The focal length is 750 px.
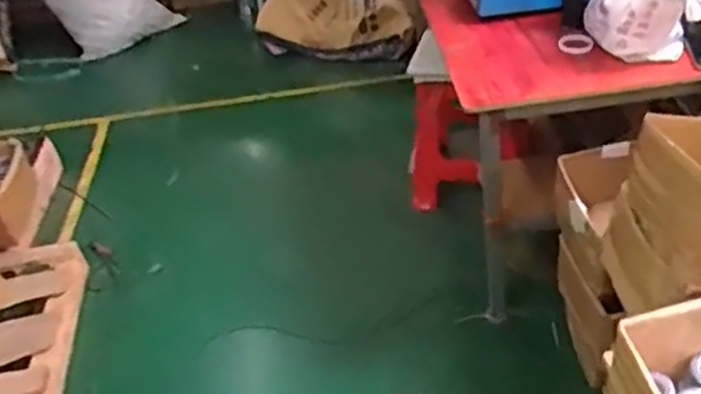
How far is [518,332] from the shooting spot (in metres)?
2.004

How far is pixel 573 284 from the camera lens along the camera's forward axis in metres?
1.819

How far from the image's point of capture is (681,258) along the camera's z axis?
42.01 inches

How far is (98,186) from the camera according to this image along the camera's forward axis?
287.6 cm

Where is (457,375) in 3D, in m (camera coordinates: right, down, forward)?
(0.301, 0.493, 2.002)

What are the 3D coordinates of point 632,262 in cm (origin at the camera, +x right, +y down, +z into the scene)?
(51.9, 11.9, 129.0)

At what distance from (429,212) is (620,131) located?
2.139 feet

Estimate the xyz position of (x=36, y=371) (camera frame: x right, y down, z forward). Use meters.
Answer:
(-0.757, 0.449, 2.056)

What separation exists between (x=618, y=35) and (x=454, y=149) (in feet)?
2.651

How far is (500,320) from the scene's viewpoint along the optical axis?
6.695ft

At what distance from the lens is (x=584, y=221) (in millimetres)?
1547

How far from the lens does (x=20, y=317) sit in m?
2.146

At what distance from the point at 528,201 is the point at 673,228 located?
38.93 inches

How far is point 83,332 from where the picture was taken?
7.886 feet

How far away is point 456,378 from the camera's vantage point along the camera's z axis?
199.9 centimetres
